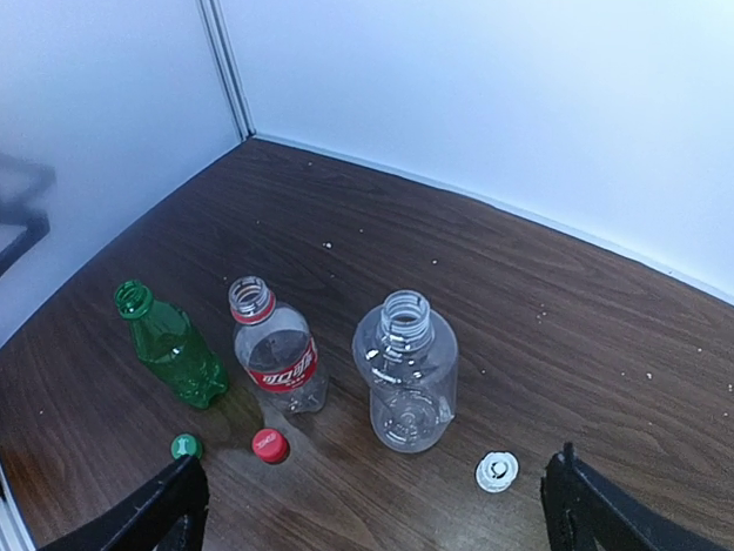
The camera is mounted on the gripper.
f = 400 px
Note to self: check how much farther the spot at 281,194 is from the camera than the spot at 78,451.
The front-to-back separation from the spot at 78,451 back to the spot at 281,194 is 26.8 centimetres.
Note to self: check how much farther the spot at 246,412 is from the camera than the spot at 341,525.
The front-to-back separation from the spot at 341,525 back to the spot at 246,412 is 8.1 centimetres.
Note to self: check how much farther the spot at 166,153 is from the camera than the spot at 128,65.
The front-to-back separation from the spot at 128,65 back to the spot at 166,153 is 13.9 centimetres.
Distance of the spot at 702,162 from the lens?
The spot at 702,162 is at a depth of 32.5 centimetres.
